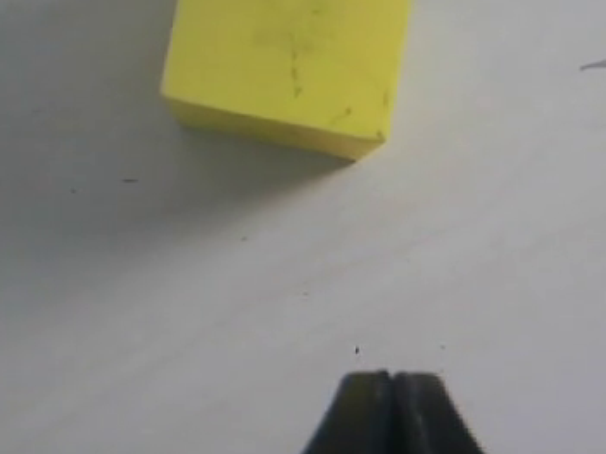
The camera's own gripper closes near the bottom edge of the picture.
how much left or right till im lined up with the yellow cube
Roughly is fine.

left 3 cm

Going by the picture from the wrist, should the gripper shift up or shift down to point at the yellow cube?

up

How far does the hand need to go straight ahead to be even with the yellow cube? Roughly is fine.

13 cm

